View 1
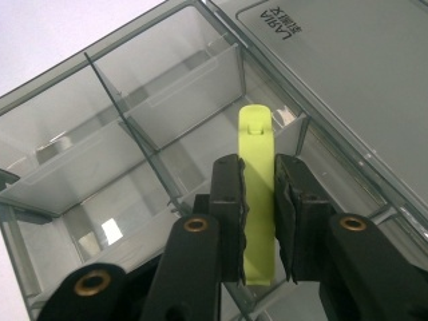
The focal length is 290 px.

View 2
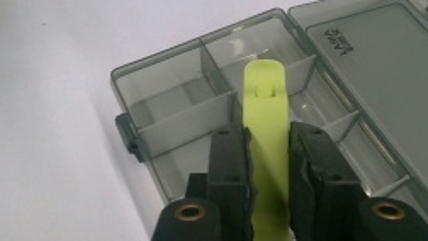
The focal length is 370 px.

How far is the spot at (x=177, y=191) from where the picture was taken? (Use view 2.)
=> 246 millimetres
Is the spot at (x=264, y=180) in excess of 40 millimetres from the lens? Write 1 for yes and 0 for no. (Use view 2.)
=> 1
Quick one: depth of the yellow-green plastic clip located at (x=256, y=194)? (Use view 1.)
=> 92 millimetres
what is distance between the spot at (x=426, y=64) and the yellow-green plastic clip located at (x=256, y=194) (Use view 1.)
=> 140 millimetres
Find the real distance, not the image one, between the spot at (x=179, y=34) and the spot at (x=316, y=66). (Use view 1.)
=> 80 millimetres
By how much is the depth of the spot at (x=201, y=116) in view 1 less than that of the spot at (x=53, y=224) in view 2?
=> 72 millimetres
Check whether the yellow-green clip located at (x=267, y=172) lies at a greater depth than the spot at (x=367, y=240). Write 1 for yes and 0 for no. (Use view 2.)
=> 1
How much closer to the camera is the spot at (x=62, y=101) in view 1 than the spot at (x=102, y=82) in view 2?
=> 126 millimetres
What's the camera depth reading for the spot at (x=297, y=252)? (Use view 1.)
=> 76 millimetres
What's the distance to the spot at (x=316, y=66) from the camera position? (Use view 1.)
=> 160 millimetres
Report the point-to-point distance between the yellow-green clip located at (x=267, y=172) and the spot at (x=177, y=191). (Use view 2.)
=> 163 millimetres
